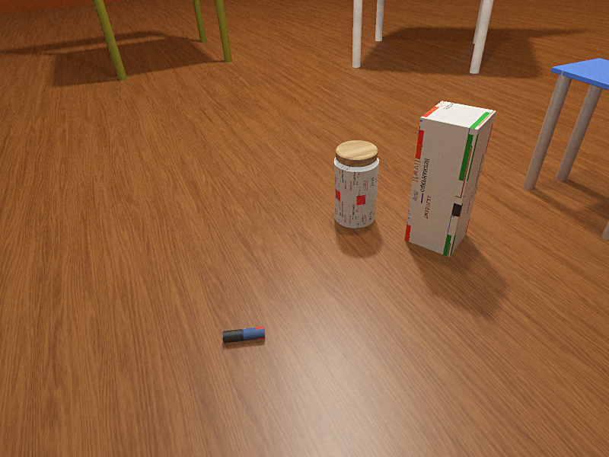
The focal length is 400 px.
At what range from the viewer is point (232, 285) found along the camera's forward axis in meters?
0.57

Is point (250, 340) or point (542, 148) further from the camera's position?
point (542, 148)

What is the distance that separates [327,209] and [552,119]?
1.269 feet

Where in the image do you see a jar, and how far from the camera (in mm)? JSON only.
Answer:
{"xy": [355, 183], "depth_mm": 599}

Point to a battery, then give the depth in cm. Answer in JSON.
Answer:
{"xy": [243, 334], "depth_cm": 48.2}

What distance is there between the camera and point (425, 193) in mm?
561

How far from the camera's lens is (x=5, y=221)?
2.379ft

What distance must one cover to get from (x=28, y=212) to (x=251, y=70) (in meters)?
0.90

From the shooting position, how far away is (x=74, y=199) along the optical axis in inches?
30.40

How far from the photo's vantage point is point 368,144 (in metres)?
0.61

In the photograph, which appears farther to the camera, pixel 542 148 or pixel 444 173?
pixel 542 148

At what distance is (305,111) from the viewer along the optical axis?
3.529 ft

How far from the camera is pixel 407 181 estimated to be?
30.17 inches

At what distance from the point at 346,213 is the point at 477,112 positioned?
233 millimetres

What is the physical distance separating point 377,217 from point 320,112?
49.0 cm

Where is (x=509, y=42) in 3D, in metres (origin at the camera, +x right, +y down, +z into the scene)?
(0.783, -0.710, 1.538)

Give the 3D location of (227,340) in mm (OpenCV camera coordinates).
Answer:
(-92, 133, 481)

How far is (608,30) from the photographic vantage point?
161.3 cm

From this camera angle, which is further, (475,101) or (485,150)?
(475,101)

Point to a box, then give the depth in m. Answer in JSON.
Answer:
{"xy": [447, 174], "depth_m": 0.525}
